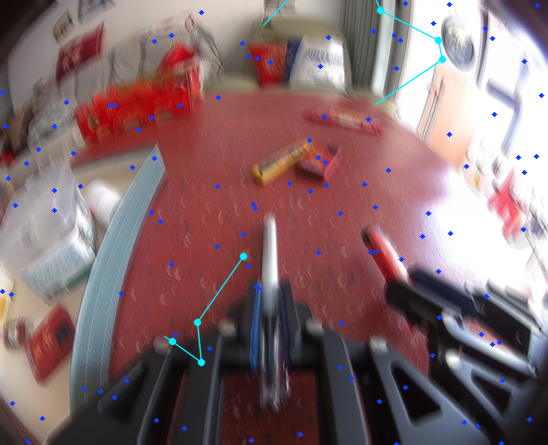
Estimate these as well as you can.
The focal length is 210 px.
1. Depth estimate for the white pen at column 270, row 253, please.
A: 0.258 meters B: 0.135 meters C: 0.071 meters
B
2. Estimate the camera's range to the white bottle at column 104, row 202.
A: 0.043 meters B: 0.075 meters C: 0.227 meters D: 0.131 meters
D
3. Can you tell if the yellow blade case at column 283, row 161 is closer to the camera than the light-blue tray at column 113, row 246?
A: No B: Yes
A
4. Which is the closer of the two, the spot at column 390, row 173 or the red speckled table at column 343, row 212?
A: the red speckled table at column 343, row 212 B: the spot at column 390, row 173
A
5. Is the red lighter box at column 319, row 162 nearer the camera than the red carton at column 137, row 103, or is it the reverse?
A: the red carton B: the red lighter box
B
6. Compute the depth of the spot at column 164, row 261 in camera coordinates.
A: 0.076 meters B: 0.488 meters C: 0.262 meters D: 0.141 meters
D
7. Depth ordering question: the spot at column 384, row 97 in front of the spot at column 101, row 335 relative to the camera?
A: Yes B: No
B
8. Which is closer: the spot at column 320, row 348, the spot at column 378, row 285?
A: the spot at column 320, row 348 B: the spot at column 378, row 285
A
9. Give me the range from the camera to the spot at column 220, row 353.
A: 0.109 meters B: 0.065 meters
B
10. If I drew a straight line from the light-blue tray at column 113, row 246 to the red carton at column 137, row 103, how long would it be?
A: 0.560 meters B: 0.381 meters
B
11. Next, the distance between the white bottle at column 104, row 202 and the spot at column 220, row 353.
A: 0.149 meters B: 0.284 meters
A
